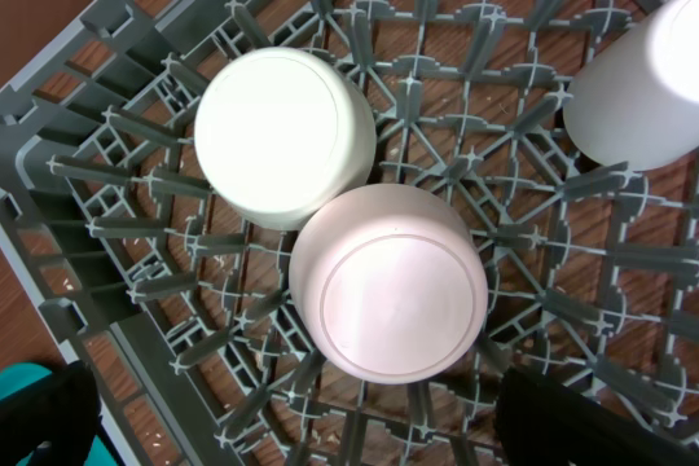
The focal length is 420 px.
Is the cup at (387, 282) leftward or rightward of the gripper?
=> right
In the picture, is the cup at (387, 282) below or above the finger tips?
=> above
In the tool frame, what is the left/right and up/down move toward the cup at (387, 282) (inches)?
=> right 1.8 in; down 1.7 in
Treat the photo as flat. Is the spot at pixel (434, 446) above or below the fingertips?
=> below
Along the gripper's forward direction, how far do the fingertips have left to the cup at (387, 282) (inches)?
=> 4.5 in
